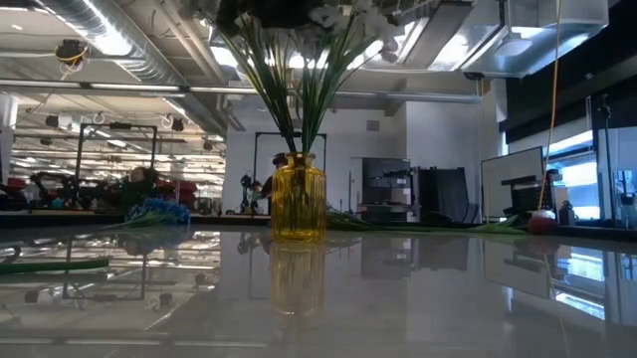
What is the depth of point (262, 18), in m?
0.352
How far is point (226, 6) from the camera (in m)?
0.357
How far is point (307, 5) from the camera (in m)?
0.310
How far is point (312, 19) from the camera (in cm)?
34.3
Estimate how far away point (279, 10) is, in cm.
33.9
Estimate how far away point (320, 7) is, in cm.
35.1
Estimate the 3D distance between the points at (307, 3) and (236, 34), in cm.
10.4
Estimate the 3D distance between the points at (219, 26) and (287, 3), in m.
0.084
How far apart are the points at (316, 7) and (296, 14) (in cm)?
3.0
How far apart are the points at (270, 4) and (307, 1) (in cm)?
5.0
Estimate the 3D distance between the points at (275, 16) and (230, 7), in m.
0.053
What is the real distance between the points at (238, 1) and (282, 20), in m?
0.058
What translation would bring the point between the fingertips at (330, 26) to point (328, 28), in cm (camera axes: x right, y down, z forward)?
-0.3, 0.6, -0.8
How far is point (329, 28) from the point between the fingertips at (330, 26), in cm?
1.1
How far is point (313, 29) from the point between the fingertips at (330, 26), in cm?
2.6
